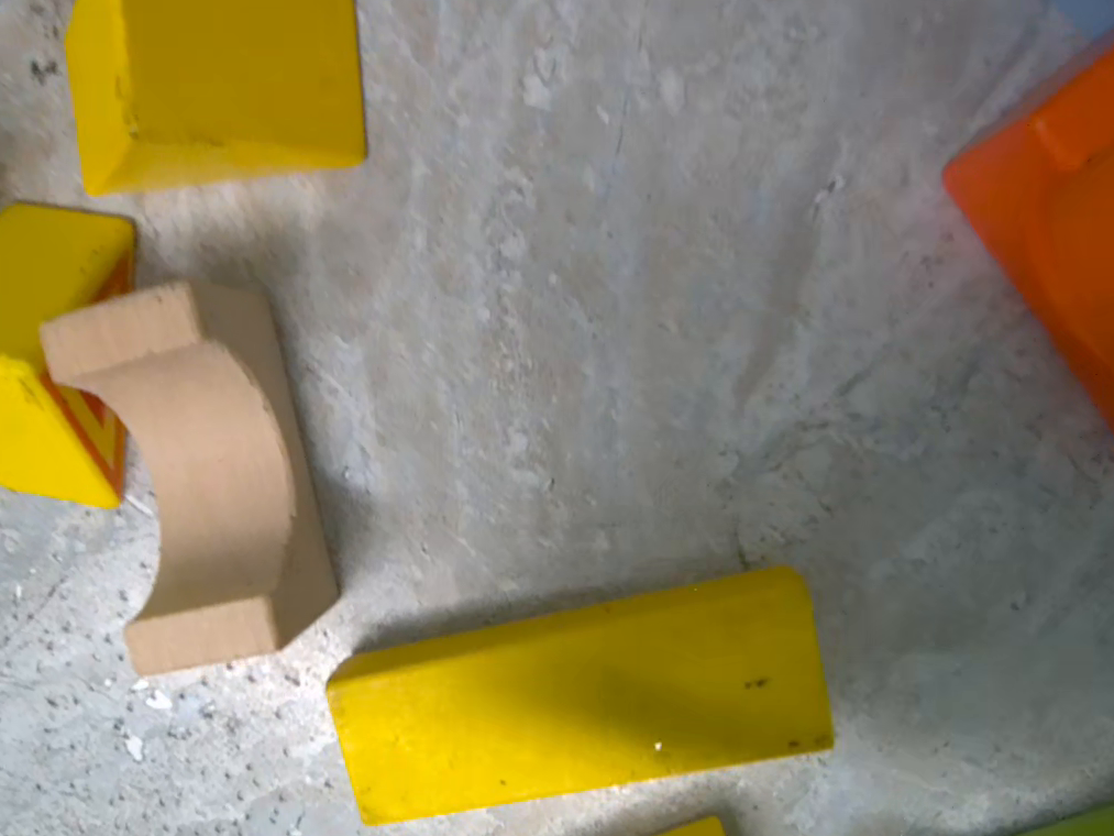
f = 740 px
In image terms, the vertical direction the yellow block @ (661, 684) must move to reach the bare wooden block @ (177, 354) is up.
In this picture, the yellow block @ (661, 684) is positioned, with respect to the bare wooden block @ (177, 354), to the right.
